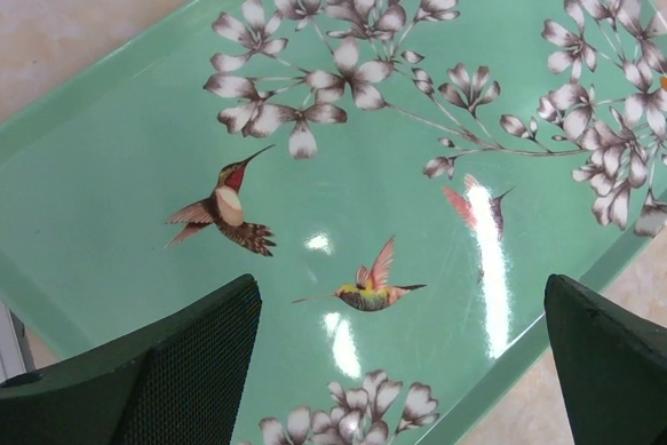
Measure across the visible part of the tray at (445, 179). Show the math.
True size ≈ 31.1 cm
Opposite edges: (184, 7), (542, 350)
Size in the image = √((542 - 184)² + (350 - 7)²) = 496 px
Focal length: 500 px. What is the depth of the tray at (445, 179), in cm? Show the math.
Depth = focal length · true size / size in the image = 500 · 31.1 / 496 = 31.4 cm
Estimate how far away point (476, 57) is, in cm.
34.1
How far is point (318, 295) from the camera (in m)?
0.306
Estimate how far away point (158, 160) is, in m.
0.283
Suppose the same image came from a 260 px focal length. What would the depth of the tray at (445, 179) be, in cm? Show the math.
Depth = focal length · true size / size in the image = 260 · 31.1 / 496 = 16.3 cm
